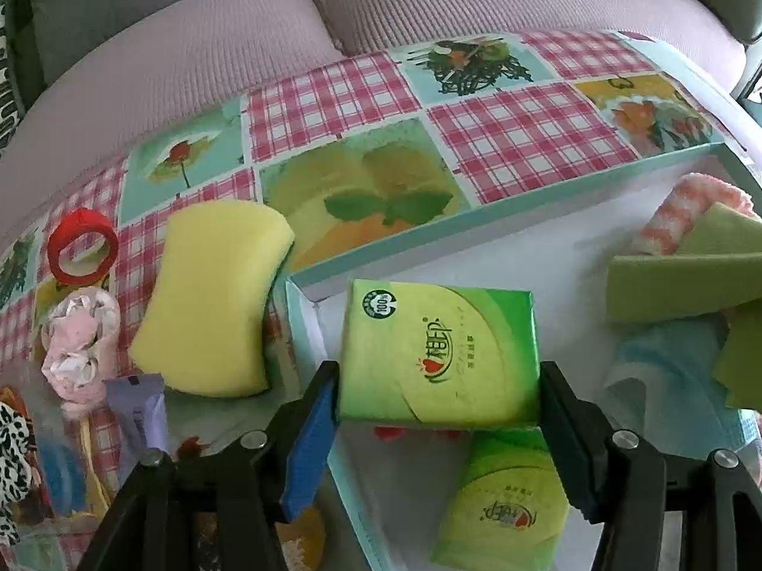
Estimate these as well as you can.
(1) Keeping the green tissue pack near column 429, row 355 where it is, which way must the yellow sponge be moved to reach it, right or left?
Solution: right
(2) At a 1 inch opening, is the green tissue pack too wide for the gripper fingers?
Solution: yep
